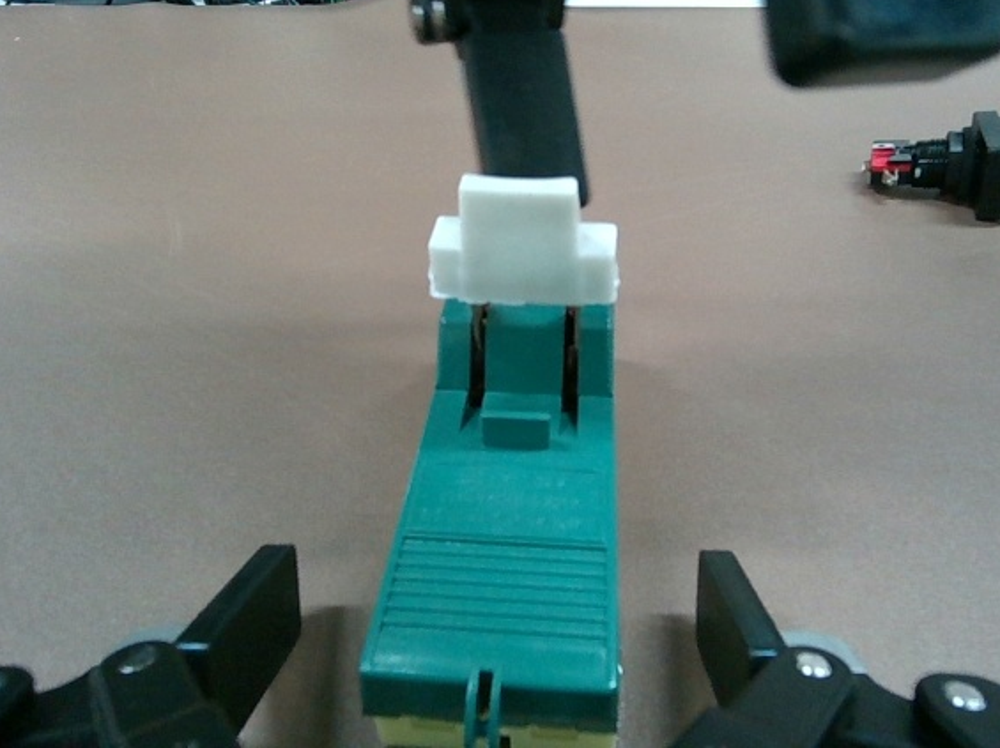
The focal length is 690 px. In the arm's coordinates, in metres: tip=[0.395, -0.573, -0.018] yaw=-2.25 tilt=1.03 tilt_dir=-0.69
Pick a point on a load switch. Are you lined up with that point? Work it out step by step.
Load switch: pixel (501, 503)
Spot straight below the gripper: (498, 590)
Error right in the image ≈ 0.002 m
Error up in the image ≈ -0.005 m (as if seen from straight overhead; perspective puts the point's pixel above the landing spot)
Image right, in the arm's axes = (cos(yaw), sin(yaw)) = (cos(-2.25), sin(-2.25)) = (-0.628, -0.778)
Image up, in the arm's axes = (-sin(yaw), cos(yaw)) = (0.778, -0.628)
Move = error right × image right + error up × image up = 0.002 × (-0.628, -0.778) + (-0.005) × (0.778, -0.628) = (-0.005, 0.002) m
Goal = tip + move = (0.395, -0.573) + (-0.005, 0.002) = (0.390, -0.571) m
Length of the move = √((-0.005)² + 0.002²) = 0.005 m
Lined up (within 0.02 m)? 0.005 < 0.02, so yes
